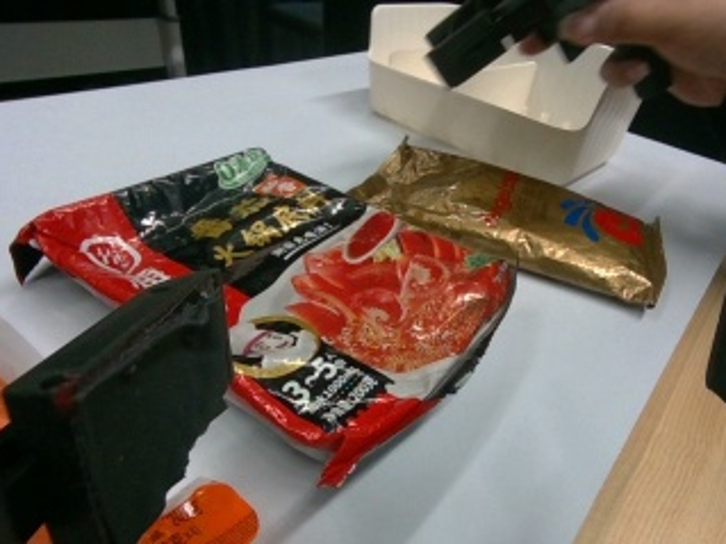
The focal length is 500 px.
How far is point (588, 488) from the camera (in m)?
0.189
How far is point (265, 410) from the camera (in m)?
0.160
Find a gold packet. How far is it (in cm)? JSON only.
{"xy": [510, 221], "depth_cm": 30.5}
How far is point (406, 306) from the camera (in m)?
0.215
